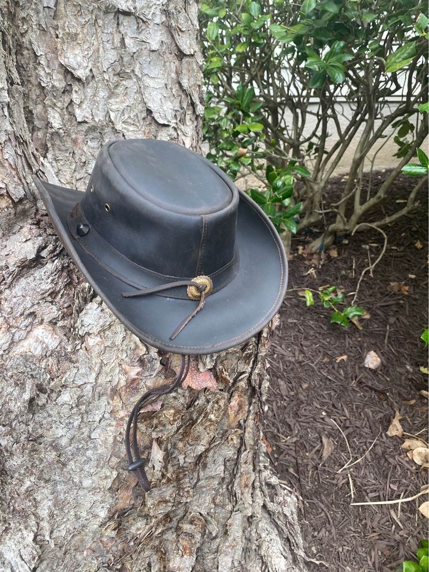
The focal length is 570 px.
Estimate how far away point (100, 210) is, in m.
0.676
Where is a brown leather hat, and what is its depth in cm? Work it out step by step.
Pixel: (171, 246)
Endpoints: (34, 179), (268, 320)
Span in pixels = √((268 − 34)² + (320 − 179)²) = 273 px
Actual span ≈ 32.1 cm
Distance from the camera = focal length × actual span ÷ span in pixels = 570 × 32.1 ÷ 273 = 67.0 cm
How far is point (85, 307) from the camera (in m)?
0.773
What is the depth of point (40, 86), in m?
0.808
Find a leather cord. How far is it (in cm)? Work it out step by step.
Pixel: (133, 419)
Endpoints: (128, 470), (181, 356)
Span in pixels = √((181 − 128)² + (470 − 356)²) = 126 px
Actual span ≈ 17.5 cm
Distance from the camera = focal length × actual span ÷ span in pixels = 570 × 17.5 ÷ 126 = 79.2 cm
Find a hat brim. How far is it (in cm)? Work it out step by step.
Pixel: (165, 311)
Endpoints: (65, 249), (280, 304)
Span in pixels = √((280 − 65)² + (304 − 249)²) = 222 px
Actual span ≈ 26.7 cm
Distance from the camera = focal length × actual span ÷ span in pixels = 570 × 26.7 ÷ 222 = 68.6 cm
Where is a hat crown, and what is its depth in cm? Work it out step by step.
Pixel: (162, 207)
Endpoints: (95, 165), (234, 251)
Span in pixels = √((234 − 95)² + (251 − 165)²) = 163 px
Actual span ≈ 18.8 cm
Distance from the camera = focal length × actual span ÷ span in pixels = 570 × 18.8 ÷ 163 = 65.7 cm
